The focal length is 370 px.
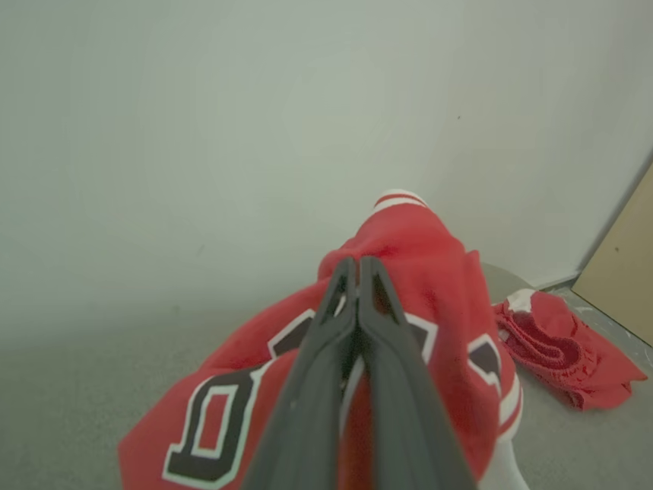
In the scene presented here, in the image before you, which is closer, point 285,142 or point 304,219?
point 285,142

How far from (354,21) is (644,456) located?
573 millimetres

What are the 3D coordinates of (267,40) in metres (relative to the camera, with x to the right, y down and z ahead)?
(-0.063, -0.222, 0.404)

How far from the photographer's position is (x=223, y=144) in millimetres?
433

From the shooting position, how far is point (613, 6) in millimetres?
608

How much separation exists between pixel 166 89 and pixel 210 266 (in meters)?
0.223

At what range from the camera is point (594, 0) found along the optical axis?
586mm

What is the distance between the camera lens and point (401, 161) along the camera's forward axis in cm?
58.9

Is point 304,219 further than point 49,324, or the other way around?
point 304,219

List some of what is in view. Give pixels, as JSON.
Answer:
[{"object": "red cloth", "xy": [427, 265]}]

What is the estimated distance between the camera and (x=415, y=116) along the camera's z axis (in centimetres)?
55.7

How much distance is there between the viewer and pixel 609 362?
1.302 ft

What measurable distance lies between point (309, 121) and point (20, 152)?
0.298 meters

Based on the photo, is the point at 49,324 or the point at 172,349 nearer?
the point at 172,349

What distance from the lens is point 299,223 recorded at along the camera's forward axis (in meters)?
0.545

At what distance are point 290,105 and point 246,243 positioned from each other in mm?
191

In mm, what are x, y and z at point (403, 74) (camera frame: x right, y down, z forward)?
(108, -239, 509)

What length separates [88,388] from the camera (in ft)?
0.905
